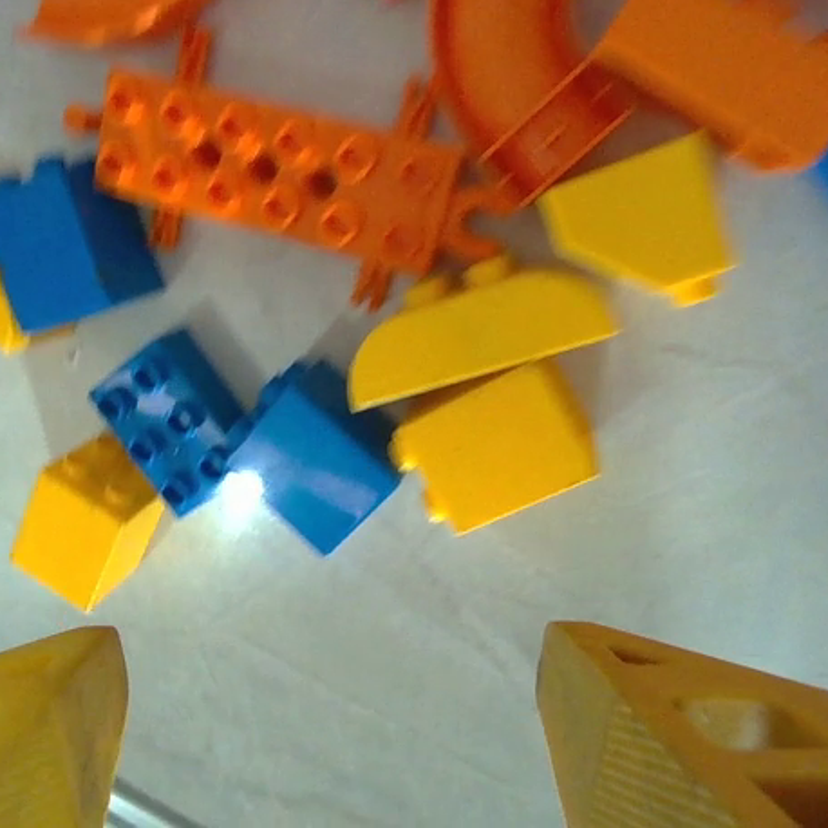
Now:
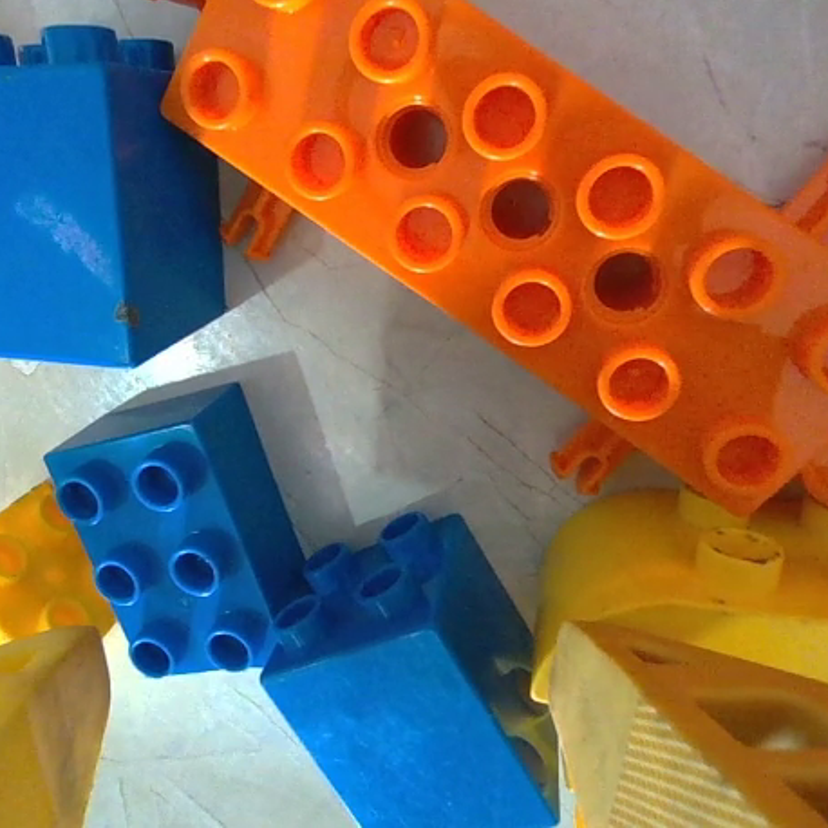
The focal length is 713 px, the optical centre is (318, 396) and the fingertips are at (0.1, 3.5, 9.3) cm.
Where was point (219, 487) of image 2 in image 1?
[180, 371]
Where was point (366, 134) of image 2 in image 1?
[183, 160]
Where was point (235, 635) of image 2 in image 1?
[213, 458]
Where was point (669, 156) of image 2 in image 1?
[312, 122]
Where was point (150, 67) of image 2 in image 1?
[84, 166]
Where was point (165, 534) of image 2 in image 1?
[158, 412]
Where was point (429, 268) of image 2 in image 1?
[228, 207]
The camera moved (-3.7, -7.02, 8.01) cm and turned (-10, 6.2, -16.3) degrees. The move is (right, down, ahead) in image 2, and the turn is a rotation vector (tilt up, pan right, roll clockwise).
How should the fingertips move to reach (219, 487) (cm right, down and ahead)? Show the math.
In image 1: (180, 371)
Lens distortion: small
Without the rotation = (180, 371) rotated by (10, -6.2, 16.3) degrees = (126, 192)
Disparity in y = 192 - 487 = -295 px
Pixels from centre = 192 - 396 = -204 px
Depth = (focal length * move down - pixels from centre * move ahead) / disparity = (713 * (-7.02) - (-204) * 8.01) / (-295) = (-5005.26 - (-1634.04)) / (-295) = -3371.22 / (-295) = 11.4 cm
Right of the camera = (x - centre x) * depth / focal length = (219 - 318) * 11.4 / 713 = -1.6 cm
Down from the camera = (y - centre y) * depth / focal length = (487 - 396) * 11.4 / 713 = 1.5 cm
From the fingertips = (right, down, depth) - fingertips = (-1.6, 1.5, 11.4) - (0.1, 3.5, 9.3) = (-1.7, -2.0, 2.1) cm
Would closing now pinch that exact spot? no
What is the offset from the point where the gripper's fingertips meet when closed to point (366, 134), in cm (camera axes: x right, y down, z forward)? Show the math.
In image 1: (183, 160)
Lens distortion: small
Without the rotation = (183, 160) rotated by (10, -6.2, 16.3) degrees = (186, -38)
Disparity in x = 186 - 366 = -180 px
Pixels from centre = 186 - 318 = -132 px
Depth = (focal length * move right - pixels from centre * move ahead) / disparity = (713 * (-3.7) - (-132) * 8.01) / (-180) = (-2638.1 - (-1057.32)) / (-180) = -1580.78 / (-180) = 8.8 cm
Right of the camera = (x - centre x) * depth / focal length = (366 - 318) * 8.8 / 713 = 0.6 cm
Down from the camera = (y - centre y) * depth / focal length = (134 - 396) * 8.8 / 713 = -3.2 cm
From the fingertips = (right, down, depth) - fingertips = (0.6, -3.2, 8.8) - (0.1, 3.5, 9.3) = (0.5, -6.7, -0.5) cm
Would closing now pinch that exact spot? no
